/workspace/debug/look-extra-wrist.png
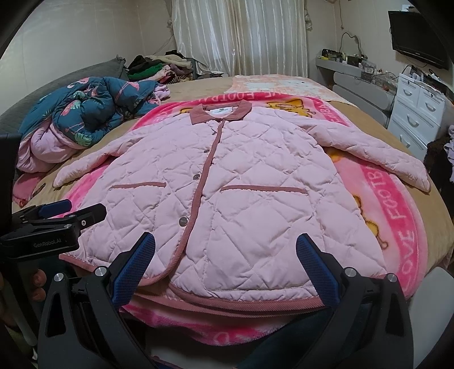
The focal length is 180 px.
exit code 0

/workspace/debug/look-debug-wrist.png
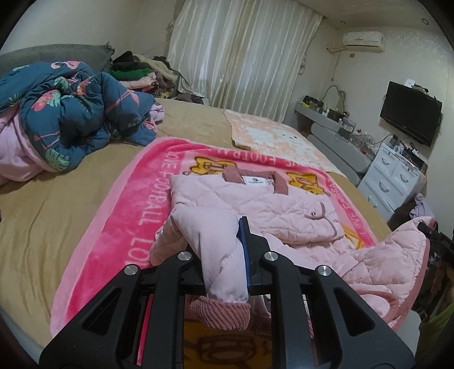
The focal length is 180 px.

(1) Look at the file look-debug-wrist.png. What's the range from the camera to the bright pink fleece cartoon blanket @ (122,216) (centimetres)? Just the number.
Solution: 37.9
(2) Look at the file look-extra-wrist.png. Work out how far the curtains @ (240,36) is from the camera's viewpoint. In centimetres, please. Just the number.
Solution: 193.3
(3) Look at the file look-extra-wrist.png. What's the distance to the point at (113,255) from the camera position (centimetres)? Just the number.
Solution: 21.3
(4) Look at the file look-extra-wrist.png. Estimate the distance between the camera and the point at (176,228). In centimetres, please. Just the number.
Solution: 24.1
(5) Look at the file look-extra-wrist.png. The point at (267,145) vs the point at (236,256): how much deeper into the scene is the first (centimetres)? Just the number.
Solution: 19.7
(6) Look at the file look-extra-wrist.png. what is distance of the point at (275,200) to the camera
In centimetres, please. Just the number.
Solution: 24.9
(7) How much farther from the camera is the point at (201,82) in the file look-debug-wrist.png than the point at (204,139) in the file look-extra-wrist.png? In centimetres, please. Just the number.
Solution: 195.7
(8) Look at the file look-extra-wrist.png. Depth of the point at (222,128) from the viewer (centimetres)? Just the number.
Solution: 49.9
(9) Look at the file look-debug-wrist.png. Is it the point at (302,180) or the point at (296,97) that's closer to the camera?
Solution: point at (302,180)
